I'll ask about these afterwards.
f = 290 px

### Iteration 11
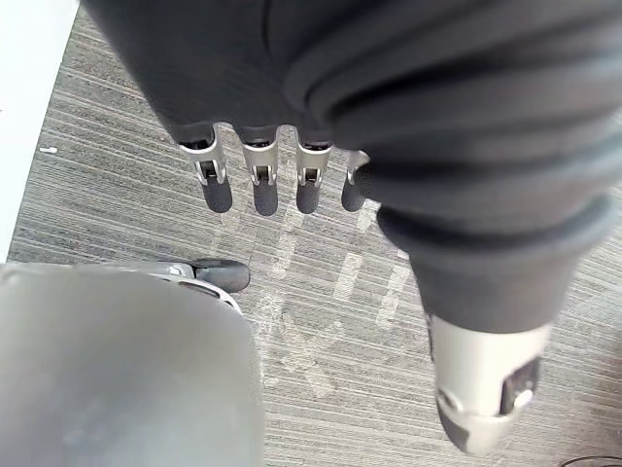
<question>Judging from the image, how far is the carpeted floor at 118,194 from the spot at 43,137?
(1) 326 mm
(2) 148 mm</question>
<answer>(2)</answer>
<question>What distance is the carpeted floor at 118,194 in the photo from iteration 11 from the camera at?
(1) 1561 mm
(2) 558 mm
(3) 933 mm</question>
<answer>(2)</answer>
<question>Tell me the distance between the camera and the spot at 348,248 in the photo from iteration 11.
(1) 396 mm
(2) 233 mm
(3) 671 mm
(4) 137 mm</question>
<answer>(3)</answer>

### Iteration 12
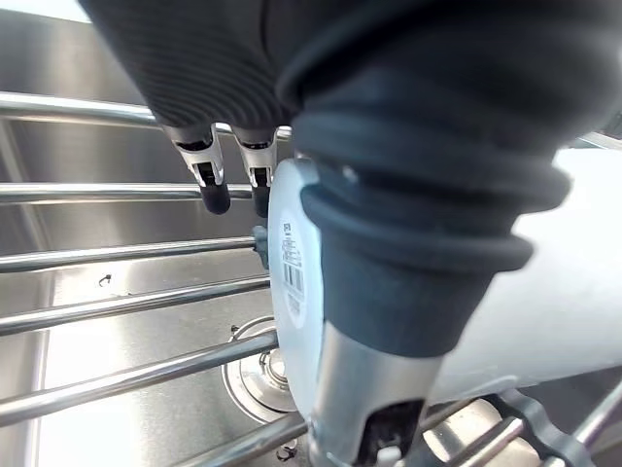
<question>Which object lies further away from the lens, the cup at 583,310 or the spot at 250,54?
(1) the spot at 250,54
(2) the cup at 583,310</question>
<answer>(2)</answer>
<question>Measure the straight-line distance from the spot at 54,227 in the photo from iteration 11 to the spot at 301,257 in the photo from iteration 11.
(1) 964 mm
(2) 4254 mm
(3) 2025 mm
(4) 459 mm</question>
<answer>(4)</answer>
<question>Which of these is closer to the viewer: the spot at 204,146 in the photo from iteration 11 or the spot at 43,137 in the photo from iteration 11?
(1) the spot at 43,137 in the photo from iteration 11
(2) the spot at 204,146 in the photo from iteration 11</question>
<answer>(2)</answer>

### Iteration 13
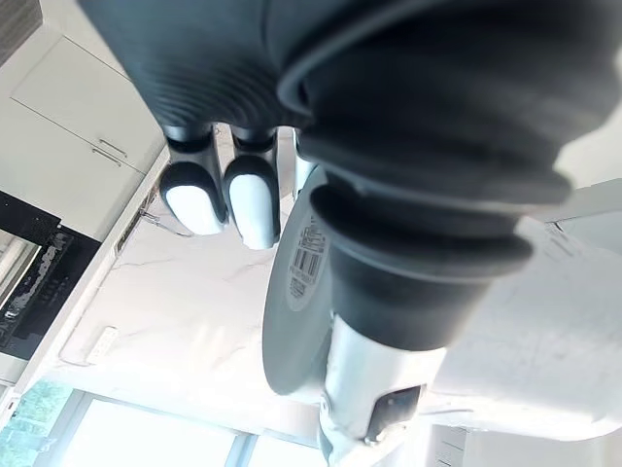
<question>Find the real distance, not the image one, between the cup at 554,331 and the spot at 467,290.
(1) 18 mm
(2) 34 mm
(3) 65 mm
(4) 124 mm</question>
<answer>(3)</answer>
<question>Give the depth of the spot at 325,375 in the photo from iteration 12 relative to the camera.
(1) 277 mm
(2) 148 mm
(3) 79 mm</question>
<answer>(3)</answer>
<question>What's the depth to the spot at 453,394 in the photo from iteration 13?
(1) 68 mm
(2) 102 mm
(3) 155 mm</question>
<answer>(2)</answer>
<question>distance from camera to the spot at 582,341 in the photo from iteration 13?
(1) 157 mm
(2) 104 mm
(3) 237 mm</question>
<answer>(2)</answer>
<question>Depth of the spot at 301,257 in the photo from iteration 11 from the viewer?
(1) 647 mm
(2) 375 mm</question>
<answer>(1)</answer>
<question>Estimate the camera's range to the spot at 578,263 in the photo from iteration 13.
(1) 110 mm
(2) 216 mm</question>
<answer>(1)</answer>
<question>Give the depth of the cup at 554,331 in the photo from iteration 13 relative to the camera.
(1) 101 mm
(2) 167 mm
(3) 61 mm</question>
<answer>(1)</answer>
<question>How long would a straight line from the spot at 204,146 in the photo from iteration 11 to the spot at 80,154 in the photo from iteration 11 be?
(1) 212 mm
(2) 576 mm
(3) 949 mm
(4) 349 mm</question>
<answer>(2)</answer>
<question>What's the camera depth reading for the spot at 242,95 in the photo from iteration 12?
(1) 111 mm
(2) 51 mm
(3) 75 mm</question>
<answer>(3)</answer>
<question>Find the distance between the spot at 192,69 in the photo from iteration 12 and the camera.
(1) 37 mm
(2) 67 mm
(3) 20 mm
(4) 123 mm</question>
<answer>(2)</answer>
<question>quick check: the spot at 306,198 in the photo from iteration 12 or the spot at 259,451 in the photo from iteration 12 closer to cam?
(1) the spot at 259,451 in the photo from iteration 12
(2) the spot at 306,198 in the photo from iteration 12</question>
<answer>(2)</answer>
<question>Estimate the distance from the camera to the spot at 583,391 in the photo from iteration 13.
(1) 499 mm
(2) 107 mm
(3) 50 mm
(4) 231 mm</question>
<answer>(2)</answer>
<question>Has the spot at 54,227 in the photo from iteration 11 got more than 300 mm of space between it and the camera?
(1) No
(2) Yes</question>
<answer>(2)</answer>
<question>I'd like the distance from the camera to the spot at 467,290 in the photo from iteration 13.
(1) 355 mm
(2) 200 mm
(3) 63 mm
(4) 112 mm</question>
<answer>(3)</answer>
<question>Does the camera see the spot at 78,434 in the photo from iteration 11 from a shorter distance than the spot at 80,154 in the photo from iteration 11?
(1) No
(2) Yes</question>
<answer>(2)</answer>
